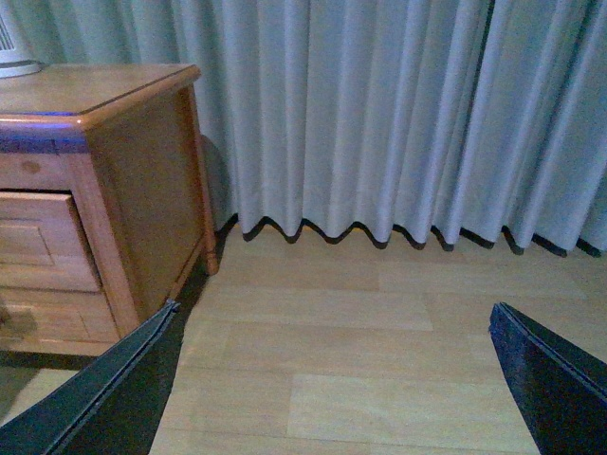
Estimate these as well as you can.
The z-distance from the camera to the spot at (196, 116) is 78.8 cm.
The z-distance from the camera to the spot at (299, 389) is 69.5 cm.
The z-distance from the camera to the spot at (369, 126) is 95.1 cm.
